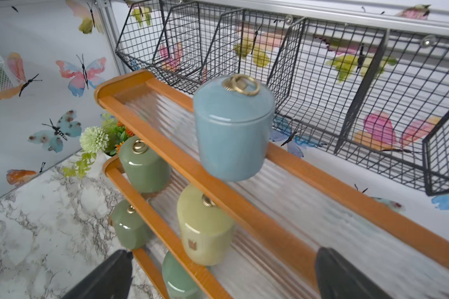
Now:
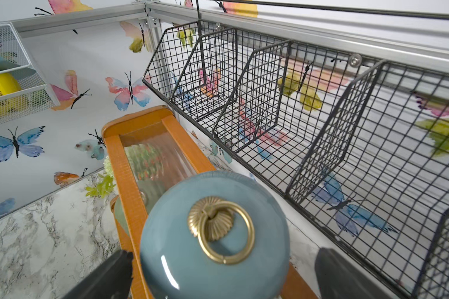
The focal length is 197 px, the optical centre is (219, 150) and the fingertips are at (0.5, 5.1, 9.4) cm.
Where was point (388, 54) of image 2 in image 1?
[307, 13]
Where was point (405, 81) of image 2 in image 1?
[318, 30]
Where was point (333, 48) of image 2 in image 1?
[274, 12]
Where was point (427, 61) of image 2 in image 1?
[327, 15]
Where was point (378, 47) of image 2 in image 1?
[301, 8]
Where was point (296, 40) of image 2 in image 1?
[248, 8]
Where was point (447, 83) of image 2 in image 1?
[338, 28]
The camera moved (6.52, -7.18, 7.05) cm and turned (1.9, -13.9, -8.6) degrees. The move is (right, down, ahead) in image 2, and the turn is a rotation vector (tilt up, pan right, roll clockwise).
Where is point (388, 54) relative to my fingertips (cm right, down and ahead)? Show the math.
In image 1: (307, 13)
Lens distortion: small, but non-square pixels can throw off triangulation
Estimated depth ≈ 19.3 cm
Right of the camera ≈ 16.7 cm
Down from the camera ≈ -8.8 cm
Offset = (right, down, depth) - fingertips = (16.7, -8.8, 19.3) - (0.5, 5.1, 9.4) = (16.2, -13.9, 9.9) cm
If I closed now, would that point be between the fingertips? no
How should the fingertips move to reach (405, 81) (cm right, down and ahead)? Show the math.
In image 1: (318, 30)
Lens distortion: small, but non-square pixels can throw off triangulation
Estimated depth ≈ 19.6 cm
Right of the camera ≈ 18.6 cm
Down from the camera ≈ -6.4 cm
Offset = (right, down, depth) - fingertips = (18.6, -6.4, 19.6) - (0.5, 5.1, 9.4) = (18.1, -11.5, 10.2) cm
If I closed now, would that point be between the fingertips? no
